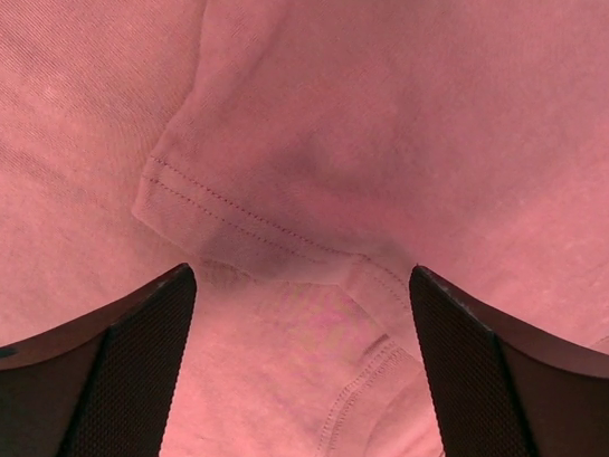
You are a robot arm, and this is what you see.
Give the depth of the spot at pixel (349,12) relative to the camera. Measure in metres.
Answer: 0.134 m or so.
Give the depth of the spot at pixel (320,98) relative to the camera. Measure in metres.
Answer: 0.143 m or so.
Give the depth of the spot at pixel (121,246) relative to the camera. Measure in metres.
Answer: 0.155 m or so.
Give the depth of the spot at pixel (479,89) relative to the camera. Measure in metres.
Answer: 0.149 m or so.
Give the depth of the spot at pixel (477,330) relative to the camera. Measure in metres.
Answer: 0.092 m or so.
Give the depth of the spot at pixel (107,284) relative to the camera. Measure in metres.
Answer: 0.159 m or so.
